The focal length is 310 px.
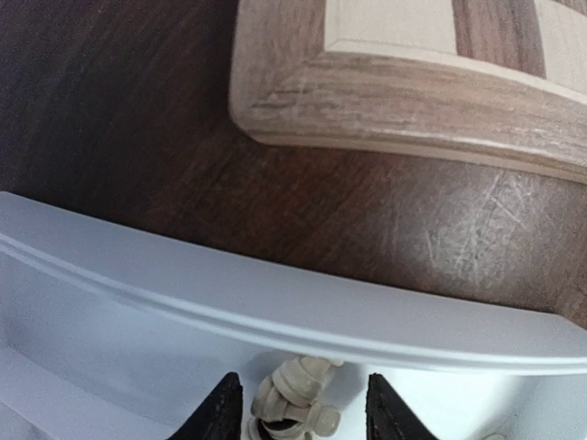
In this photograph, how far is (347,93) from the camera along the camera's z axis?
65mm

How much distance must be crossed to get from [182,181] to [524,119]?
0.103 metres

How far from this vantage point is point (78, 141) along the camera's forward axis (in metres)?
0.093

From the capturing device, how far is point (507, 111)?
0.063 m

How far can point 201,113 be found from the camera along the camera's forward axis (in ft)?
0.298

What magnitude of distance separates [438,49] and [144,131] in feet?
0.304

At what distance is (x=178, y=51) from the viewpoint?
8.8cm

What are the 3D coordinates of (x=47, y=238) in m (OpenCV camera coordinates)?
(-0.070, 0.003, 0.065)

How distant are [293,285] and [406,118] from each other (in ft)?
0.163

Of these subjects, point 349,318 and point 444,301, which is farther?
point 444,301

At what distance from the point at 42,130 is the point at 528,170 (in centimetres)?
18.5

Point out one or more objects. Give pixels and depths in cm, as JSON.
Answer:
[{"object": "tray wall", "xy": [275, 293], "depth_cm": 7.2}]

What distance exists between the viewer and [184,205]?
0.095 meters

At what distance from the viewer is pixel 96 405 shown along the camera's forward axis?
0.350ft

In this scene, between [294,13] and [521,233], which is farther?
[521,233]

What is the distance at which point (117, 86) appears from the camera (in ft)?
0.295

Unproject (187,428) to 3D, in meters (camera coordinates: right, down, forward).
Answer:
(-0.027, 0.048, 0.060)
